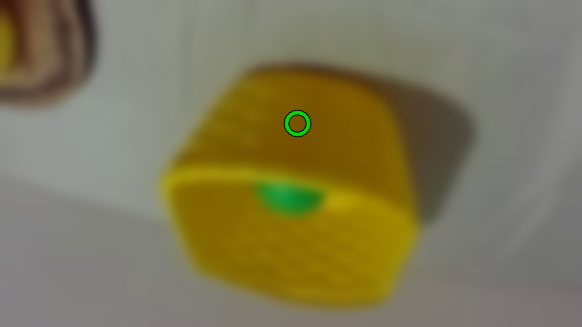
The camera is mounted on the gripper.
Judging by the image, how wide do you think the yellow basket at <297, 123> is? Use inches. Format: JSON {"estimate_in": 7}
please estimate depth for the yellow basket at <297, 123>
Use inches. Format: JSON {"estimate_in": 14}
